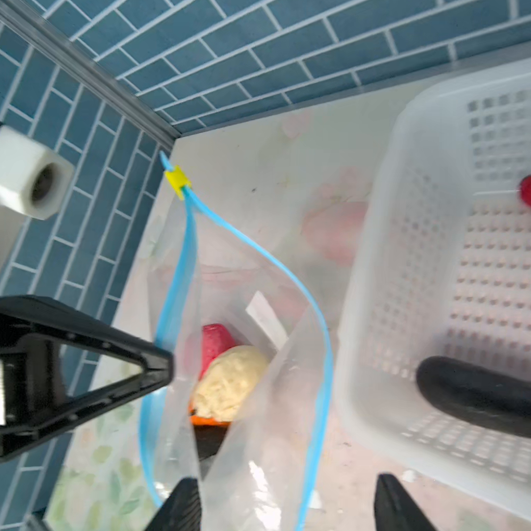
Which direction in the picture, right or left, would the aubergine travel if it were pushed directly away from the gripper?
Right
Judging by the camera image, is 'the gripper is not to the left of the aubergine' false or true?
False
